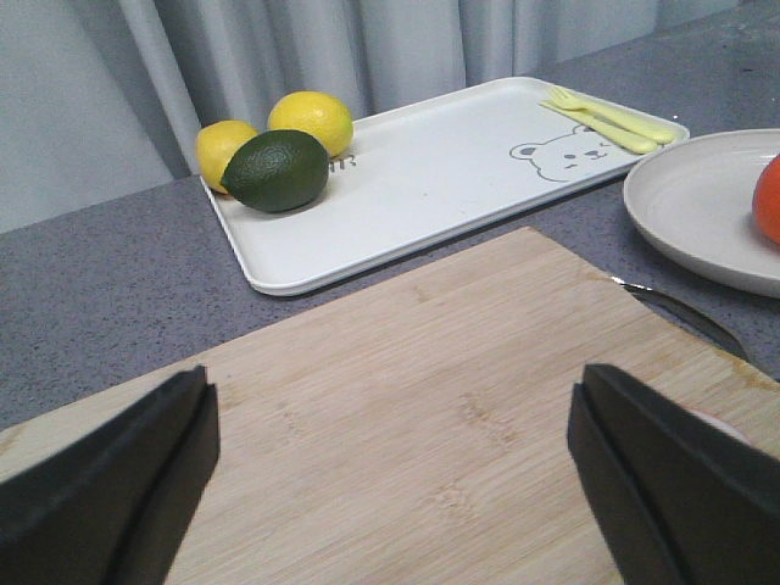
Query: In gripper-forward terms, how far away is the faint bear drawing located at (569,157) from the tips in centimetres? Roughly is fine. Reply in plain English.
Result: Estimated 41 cm.
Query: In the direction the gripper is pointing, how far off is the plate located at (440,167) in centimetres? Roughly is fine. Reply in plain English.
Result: Something like 42 cm.
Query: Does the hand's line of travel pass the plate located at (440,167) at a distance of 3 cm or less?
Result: no
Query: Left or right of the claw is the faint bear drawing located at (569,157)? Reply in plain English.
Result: Right, as far as I can tell.
